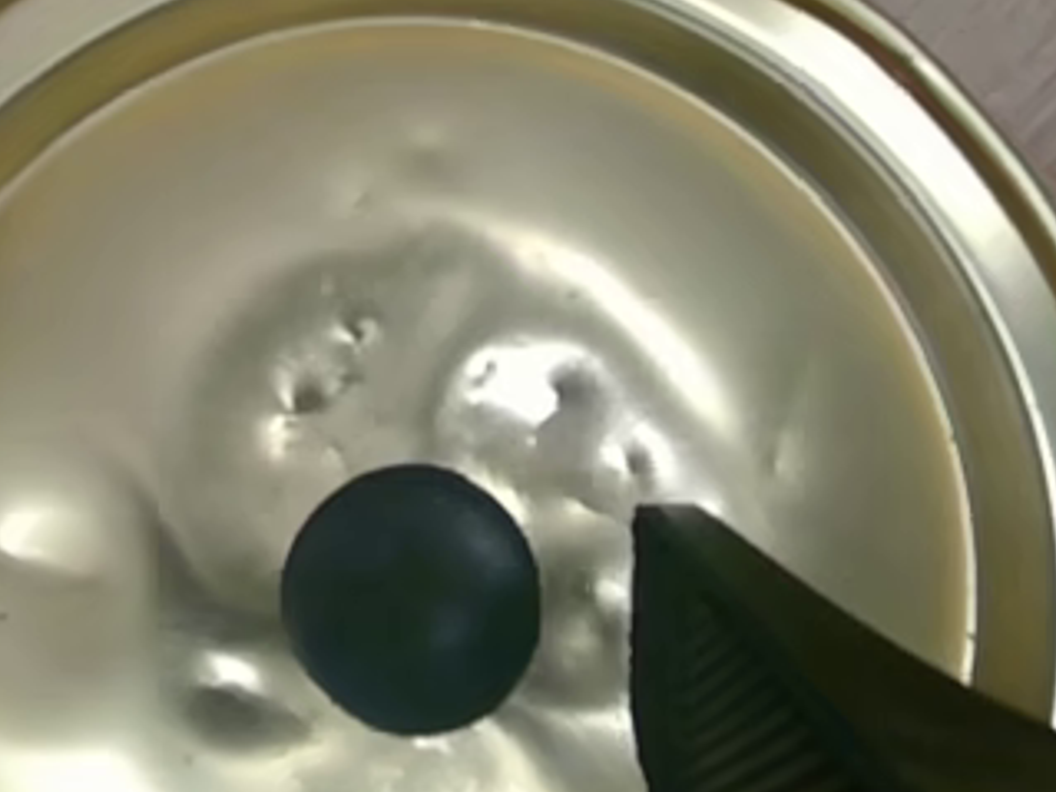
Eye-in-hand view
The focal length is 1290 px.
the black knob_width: 2.5 centimetres
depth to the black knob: 11.8 centimetres
